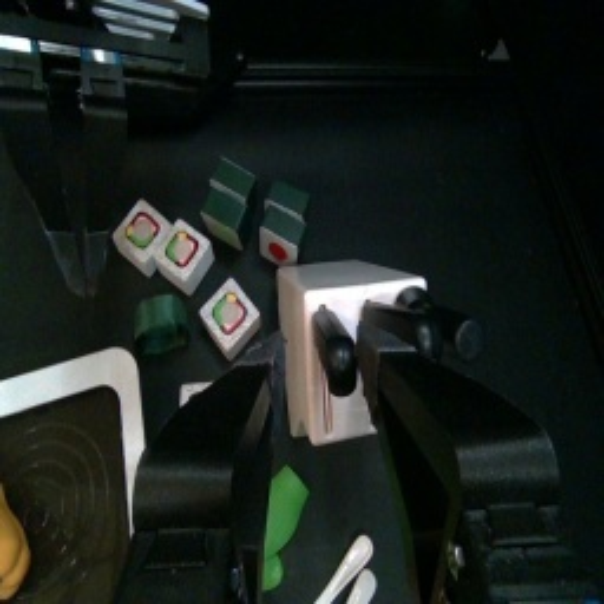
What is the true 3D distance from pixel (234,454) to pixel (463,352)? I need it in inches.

4.2

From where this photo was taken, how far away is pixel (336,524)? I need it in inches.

11.0

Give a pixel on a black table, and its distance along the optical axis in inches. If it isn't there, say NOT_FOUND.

(425,166), 16.0 in

